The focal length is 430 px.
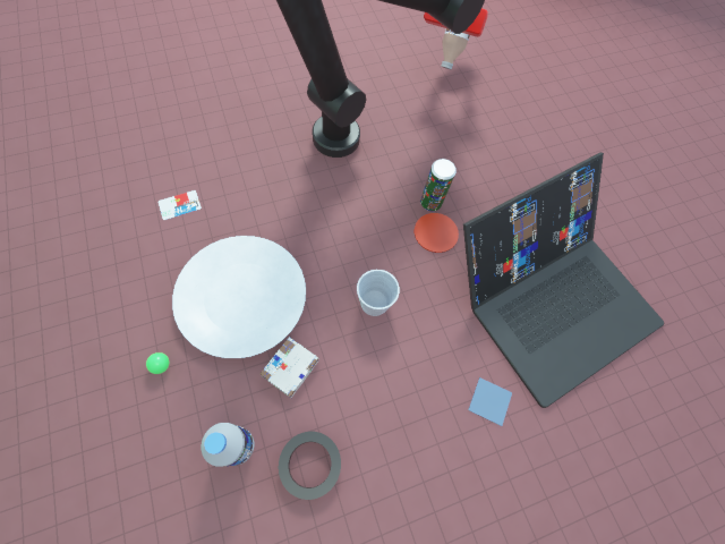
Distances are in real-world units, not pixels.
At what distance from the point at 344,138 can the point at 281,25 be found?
47.7 centimetres

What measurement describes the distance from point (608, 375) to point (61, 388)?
1.080 m

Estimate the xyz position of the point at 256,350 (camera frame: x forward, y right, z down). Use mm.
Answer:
(840, -207, 154)

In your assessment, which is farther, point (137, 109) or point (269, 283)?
point (137, 109)

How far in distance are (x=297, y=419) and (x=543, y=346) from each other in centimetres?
52.0

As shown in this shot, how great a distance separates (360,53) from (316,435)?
1019mm

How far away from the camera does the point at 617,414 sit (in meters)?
0.856

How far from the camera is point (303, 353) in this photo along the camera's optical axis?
83.9 centimetres

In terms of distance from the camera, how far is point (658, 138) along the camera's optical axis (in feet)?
3.801

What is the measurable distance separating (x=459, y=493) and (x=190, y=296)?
646mm

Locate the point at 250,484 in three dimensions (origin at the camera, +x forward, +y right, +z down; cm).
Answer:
(76.6, -19.9, 37.9)

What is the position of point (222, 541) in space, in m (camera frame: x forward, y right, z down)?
(0.729, -0.238, 0.457)

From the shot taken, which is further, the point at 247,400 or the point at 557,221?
the point at 557,221

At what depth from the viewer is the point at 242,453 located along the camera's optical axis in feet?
2.329

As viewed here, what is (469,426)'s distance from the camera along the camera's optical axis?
82.9 cm

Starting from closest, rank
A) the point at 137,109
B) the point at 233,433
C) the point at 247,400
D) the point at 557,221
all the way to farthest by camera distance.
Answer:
1. the point at 233,433
2. the point at 247,400
3. the point at 557,221
4. the point at 137,109

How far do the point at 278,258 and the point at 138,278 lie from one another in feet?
0.966

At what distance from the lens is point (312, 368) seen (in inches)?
33.22

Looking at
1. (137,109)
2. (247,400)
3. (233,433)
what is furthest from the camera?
(137,109)

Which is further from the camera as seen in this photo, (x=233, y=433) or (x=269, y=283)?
(x=269, y=283)

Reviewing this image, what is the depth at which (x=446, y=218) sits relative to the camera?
1011 millimetres

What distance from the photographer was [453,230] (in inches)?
39.30

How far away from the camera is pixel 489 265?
0.869 m
